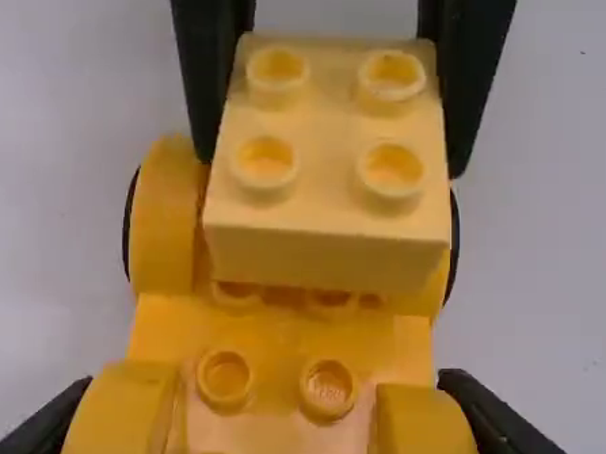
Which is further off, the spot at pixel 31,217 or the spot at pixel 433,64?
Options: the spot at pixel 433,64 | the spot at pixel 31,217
the spot at pixel 31,217
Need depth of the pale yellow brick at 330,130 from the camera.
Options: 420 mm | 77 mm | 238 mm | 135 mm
77 mm
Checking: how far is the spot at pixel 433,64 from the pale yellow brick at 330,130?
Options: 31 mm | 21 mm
21 mm
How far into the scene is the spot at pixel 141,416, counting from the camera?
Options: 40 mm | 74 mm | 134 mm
74 mm
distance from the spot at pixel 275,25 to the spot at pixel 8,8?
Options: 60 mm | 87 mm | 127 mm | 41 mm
87 mm
